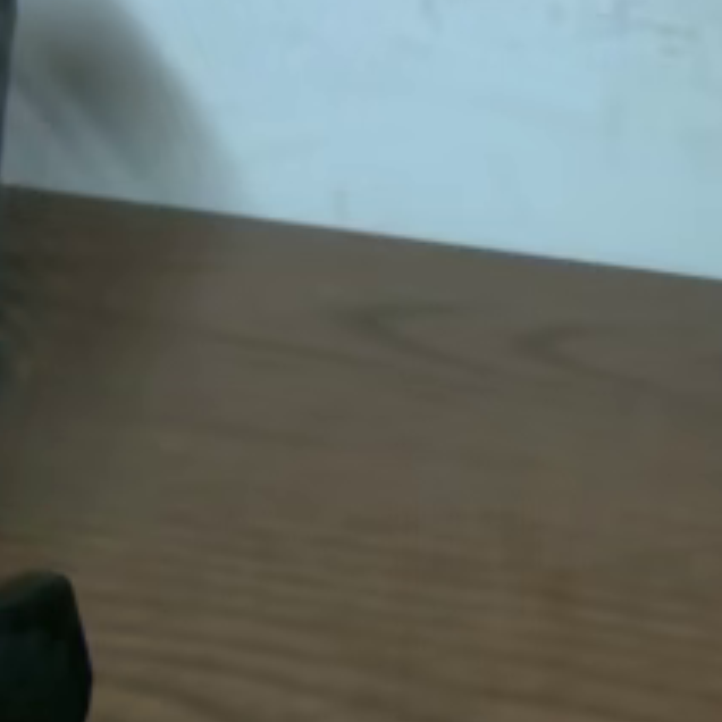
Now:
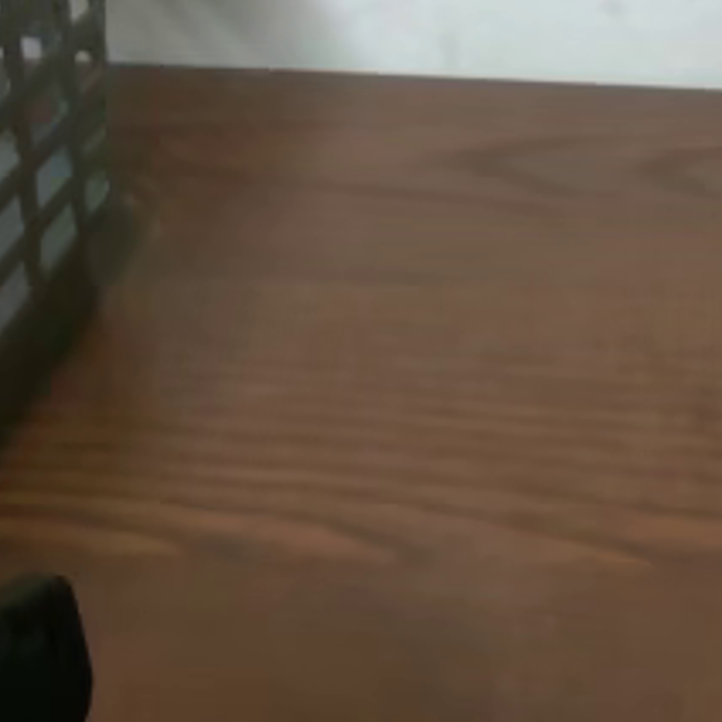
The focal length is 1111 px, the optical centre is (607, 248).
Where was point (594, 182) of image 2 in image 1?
[470, 348]
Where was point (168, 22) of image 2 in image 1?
[59, 148]
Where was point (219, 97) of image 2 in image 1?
[102, 229]
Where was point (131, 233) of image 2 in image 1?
out of view
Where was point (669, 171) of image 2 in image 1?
[544, 343]
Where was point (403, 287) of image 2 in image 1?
[270, 445]
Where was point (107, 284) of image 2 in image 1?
out of view
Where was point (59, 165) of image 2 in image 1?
out of view
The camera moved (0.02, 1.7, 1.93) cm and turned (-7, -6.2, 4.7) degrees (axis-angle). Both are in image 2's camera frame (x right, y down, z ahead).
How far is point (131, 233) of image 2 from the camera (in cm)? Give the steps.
Same point in image 1: out of view, so can't triangulate
Estimated depth ≈ 46.4 cm
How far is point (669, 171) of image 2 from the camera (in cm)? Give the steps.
Same point in image 1: (544, 343)
Lens distortion: small
Without the rotation = (544, 343) rotated by (7, 6.2, -4.7) degrees = (667, 207)
Disparity in y = 207 − 171 = 36 px
Pixels from centre = 207 − 248 = -41 px
Depth = (focal length × move down − pixels from centre × move ahead) / disparity = (1111 × 1.7 − (-41) × 1.93) / 36 = (1888.7 − (-79.13)) / 36 = 1967.83 / 36 = 54.7 cm
